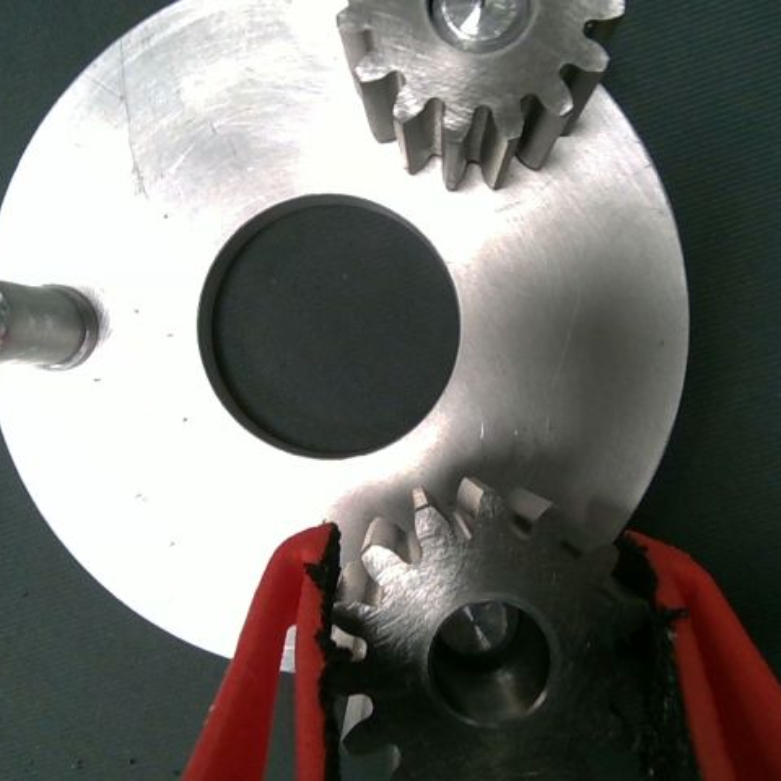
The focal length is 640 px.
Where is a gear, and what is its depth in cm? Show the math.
Location: (480, 82)
Opposite edges: (362, 94), (591, 94)
Apparent span = 591 - 362 = 229 px
Physical span ≈ 3.5 cm
Depth = focal length × physical span / apparent span = 640 × 3.5 / 229 = 9.8 cm
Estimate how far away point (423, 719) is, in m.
0.08
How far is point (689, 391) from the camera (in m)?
0.12
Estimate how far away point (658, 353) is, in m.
0.12
